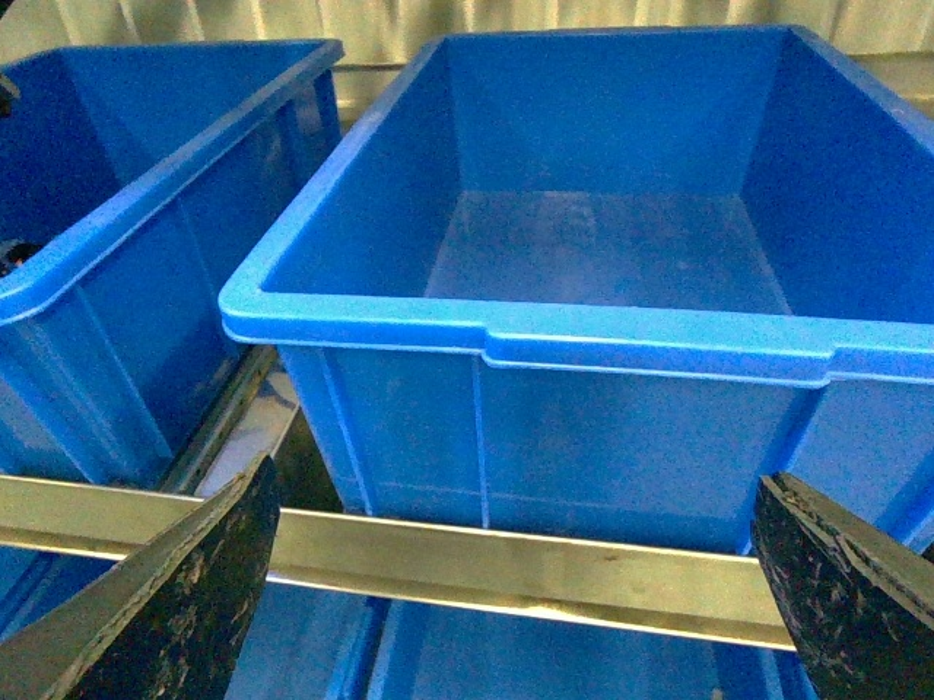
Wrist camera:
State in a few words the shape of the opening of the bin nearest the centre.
Rectangular with rounded corners
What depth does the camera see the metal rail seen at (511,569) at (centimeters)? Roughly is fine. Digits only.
31
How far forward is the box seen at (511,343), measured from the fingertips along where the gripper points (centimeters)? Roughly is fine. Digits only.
11
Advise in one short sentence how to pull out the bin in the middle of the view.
Grip it by the protruding front rim and pull it straight forward, keeping it level.
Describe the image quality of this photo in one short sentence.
The photo looks grainy, with visible noise and slightly soft detail.
